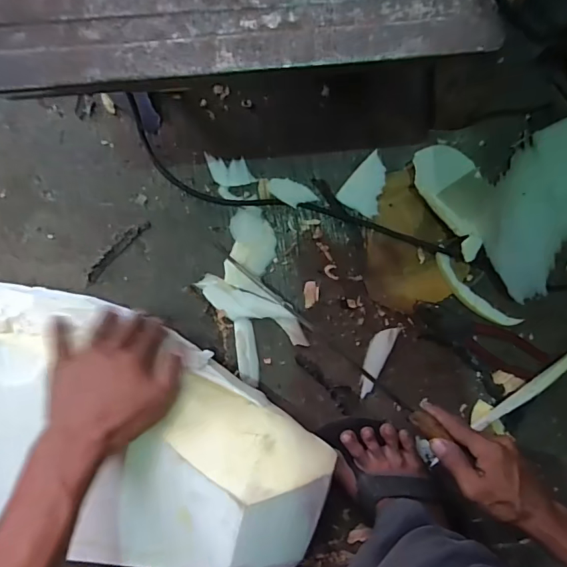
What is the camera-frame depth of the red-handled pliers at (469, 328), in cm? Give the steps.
Edges: (414, 306), (547, 363)
Physical size across the view ≈ 18.7 cm
Size in pixels = √((547 - 414)² + (363 - 306)²) = 145 px
Focal length ≈ 430 px
Depth = focal length · physical size / size in pixels = 430 · 18.7 / 145 = 55.5 cm
